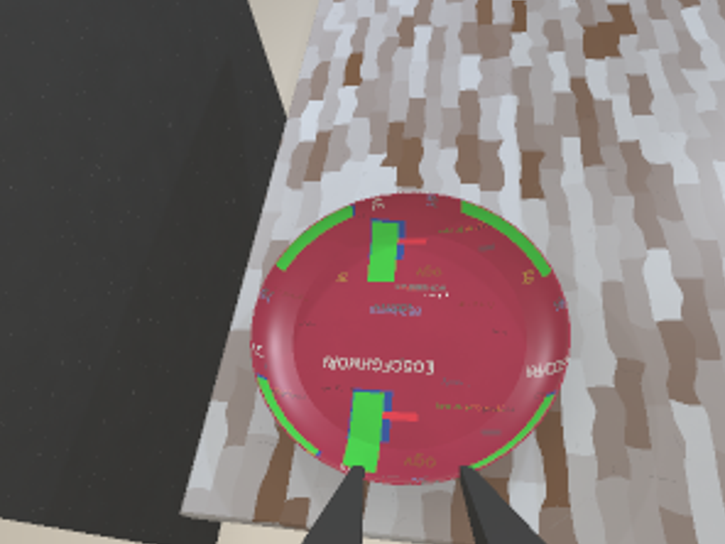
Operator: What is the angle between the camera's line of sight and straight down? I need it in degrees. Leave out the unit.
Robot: 32
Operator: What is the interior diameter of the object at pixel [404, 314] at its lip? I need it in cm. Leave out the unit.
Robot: 26.6
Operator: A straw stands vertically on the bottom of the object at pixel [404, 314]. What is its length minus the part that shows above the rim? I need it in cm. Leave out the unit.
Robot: 2.8
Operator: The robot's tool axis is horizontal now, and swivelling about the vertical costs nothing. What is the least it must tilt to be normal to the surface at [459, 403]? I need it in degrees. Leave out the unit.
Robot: 90
